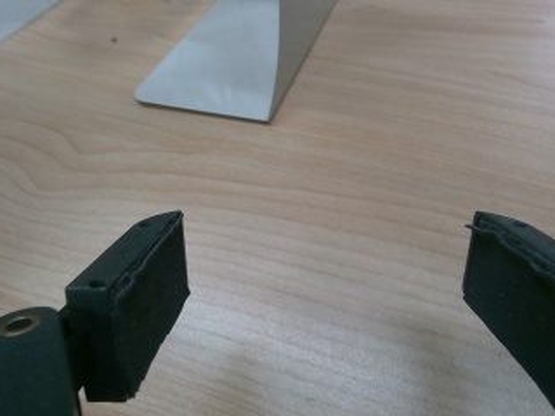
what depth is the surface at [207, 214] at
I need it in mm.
159
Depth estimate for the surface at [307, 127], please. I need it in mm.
181
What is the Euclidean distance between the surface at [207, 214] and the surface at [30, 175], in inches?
3.8
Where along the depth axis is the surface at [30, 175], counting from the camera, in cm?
18.7
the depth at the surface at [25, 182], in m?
0.184
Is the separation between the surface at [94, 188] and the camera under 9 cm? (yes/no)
No
